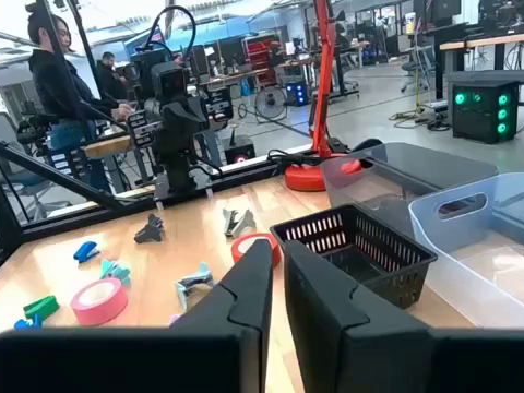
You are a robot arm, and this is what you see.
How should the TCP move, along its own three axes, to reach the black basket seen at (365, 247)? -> Right: 130 mm, down: 150 mm, forward: 278 mm
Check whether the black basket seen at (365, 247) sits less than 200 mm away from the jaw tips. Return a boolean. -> False
